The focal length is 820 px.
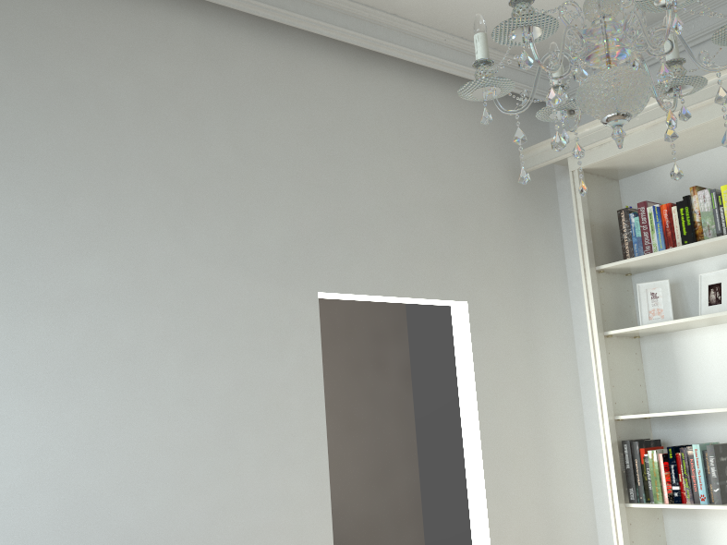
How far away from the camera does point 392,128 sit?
157 inches

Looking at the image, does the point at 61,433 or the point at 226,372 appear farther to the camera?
the point at 226,372

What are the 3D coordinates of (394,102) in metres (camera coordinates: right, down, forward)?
(0.15, -0.83, 4.03)

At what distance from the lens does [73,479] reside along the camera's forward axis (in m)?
2.73

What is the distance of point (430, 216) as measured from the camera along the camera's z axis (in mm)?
4024

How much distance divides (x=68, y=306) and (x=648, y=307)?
8.75ft

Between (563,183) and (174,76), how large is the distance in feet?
7.75

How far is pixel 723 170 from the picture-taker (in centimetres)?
392

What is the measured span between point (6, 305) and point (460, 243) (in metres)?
2.20

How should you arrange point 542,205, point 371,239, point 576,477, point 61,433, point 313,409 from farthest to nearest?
point 542,205
point 576,477
point 371,239
point 313,409
point 61,433

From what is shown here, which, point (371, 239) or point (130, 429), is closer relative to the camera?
point (130, 429)

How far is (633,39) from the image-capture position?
5.23 feet

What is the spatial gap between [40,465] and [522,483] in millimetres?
2337

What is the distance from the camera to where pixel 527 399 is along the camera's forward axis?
4194 mm

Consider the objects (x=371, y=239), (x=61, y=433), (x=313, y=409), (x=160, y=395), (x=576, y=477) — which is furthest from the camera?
(x=576, y=477)

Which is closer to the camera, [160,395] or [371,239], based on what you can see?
[160,395]

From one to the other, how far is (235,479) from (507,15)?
252 cm

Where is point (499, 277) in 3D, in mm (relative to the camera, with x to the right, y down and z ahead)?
(704, 27, 4247)

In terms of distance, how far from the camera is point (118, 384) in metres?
2.90

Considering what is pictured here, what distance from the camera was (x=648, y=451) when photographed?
149 inches

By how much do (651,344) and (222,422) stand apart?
2.27m

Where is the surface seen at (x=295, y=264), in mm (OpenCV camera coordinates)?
(-289, -33, 3468)

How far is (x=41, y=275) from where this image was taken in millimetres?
2809
